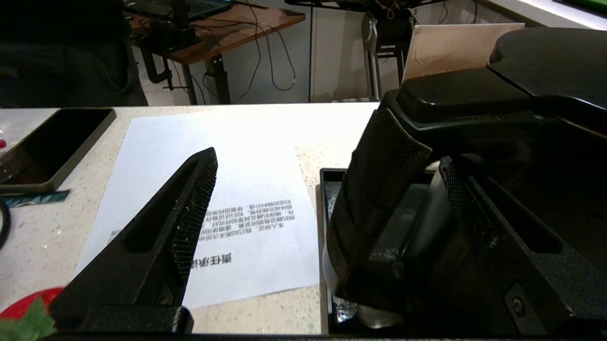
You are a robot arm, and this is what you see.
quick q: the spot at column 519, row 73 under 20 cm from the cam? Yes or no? Yes
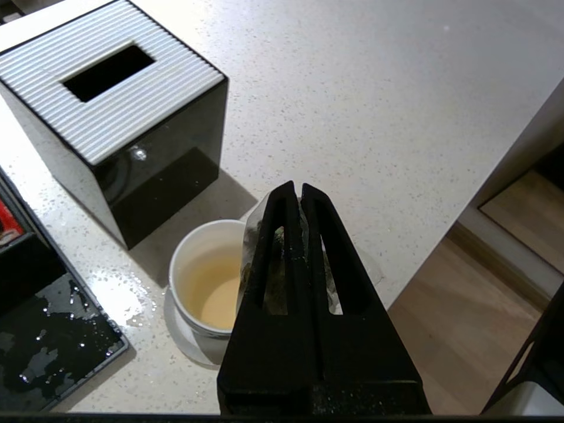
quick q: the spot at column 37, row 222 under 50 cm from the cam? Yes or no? Yes
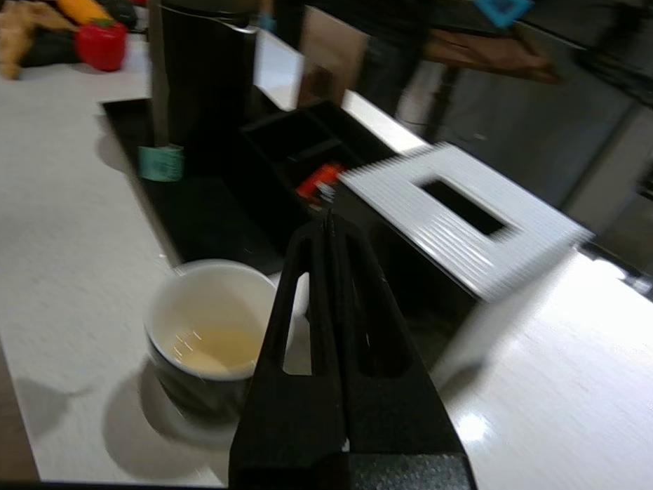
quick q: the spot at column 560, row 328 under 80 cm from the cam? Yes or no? Yes
